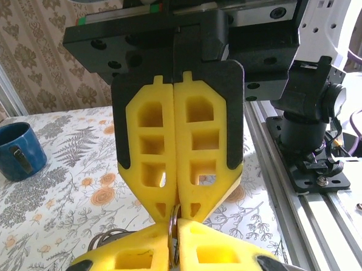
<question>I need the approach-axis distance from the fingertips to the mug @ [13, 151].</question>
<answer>~29.4 centimeters</answer>
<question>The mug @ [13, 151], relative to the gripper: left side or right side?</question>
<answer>left</answer>
